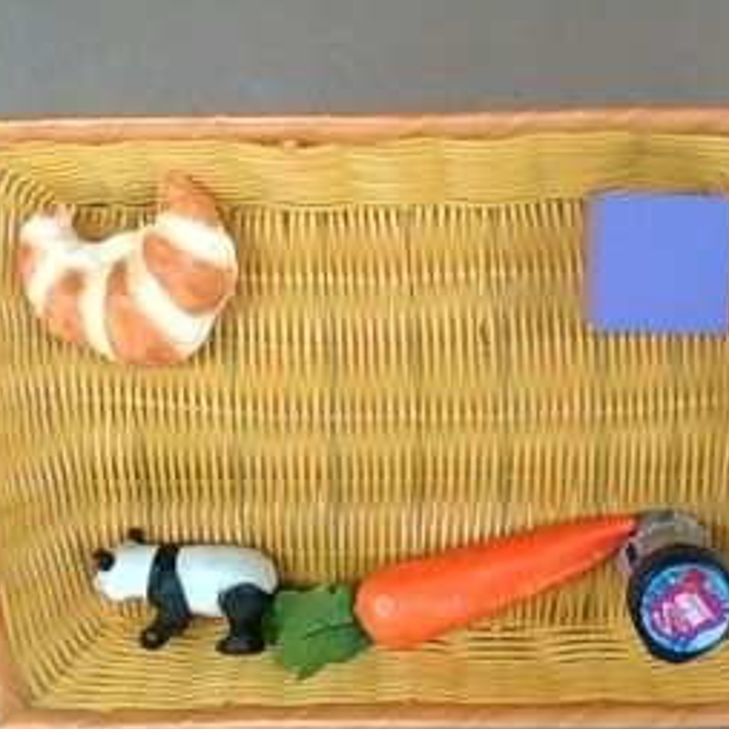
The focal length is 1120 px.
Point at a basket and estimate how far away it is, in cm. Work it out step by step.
Location: (403, 388)
Endpoints: (373, 119), (383, 727)
Span in pixels = sqrt((383 - 373)^2 + (727 - 119)^2) = 608 px
Actual span: about 27.7 cm
Depth = focal length * actual span / span in pixels = 1120 * 27.7 / 608 = 51.0 cm
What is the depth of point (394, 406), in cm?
55.9
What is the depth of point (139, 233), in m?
0.515
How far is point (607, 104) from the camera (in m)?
0.546
